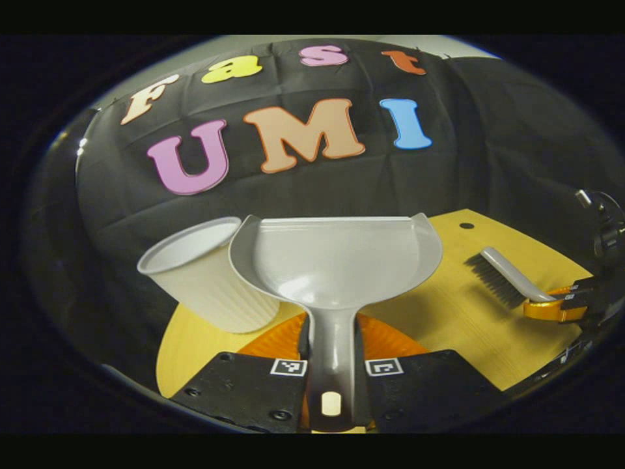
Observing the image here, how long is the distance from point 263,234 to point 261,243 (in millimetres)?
14

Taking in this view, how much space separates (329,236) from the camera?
0.669ft

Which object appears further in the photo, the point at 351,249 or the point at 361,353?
the point at 351,249

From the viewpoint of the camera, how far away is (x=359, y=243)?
193mm

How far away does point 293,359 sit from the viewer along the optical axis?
82 millimetres

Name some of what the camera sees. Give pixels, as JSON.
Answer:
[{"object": "tabletop", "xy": [437, 313]}, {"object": "pale grey wall", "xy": [113, 91]}]

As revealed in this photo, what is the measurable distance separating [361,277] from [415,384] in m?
0.123

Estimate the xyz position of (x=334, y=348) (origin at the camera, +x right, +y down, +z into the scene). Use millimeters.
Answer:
(11, 77, 104)

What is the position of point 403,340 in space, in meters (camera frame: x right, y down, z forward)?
(0.048, 0.066, 0.090)

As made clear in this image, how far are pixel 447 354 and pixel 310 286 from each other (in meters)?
0.124

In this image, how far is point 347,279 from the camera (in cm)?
17.0

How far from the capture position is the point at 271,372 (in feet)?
0.207

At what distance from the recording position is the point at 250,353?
0.085 m

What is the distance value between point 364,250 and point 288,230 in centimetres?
8.2

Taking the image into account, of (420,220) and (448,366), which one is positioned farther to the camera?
(420,220)

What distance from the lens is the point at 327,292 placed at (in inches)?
6.42

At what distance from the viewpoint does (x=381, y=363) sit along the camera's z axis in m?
0.066

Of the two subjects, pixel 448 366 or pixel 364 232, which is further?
pixel 364 232
